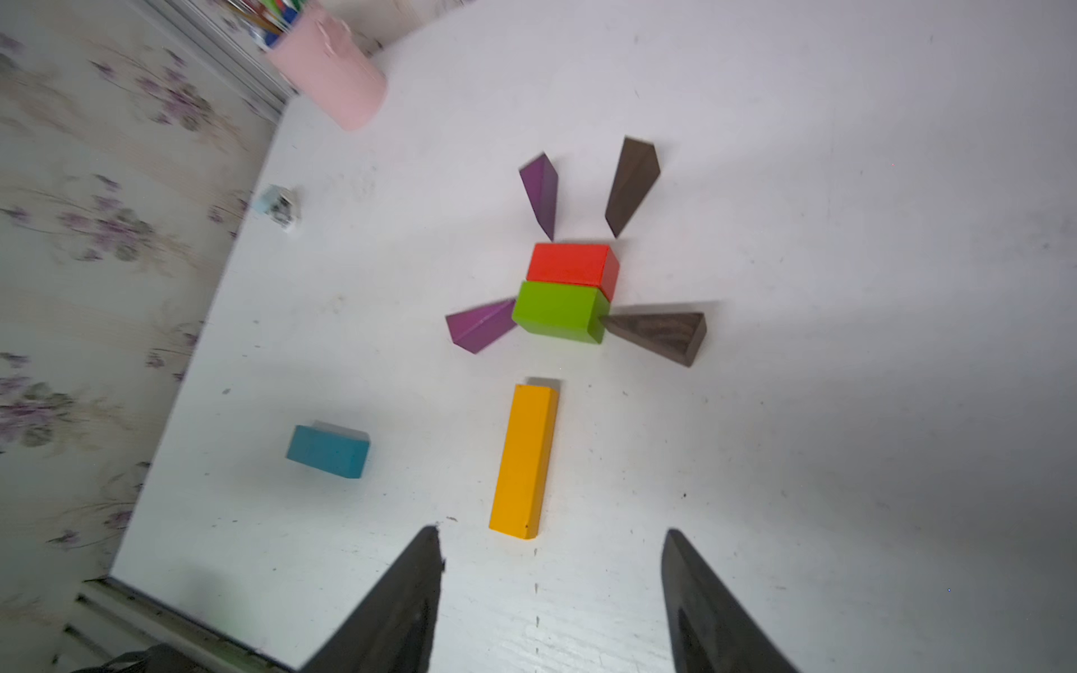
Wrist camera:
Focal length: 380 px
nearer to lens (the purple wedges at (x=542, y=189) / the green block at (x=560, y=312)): the green block
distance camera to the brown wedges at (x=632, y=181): 0.277 m
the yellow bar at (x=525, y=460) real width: 0.032 m
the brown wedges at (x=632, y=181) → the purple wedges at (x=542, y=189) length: 0.073 m
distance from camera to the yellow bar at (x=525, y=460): 0.252 m
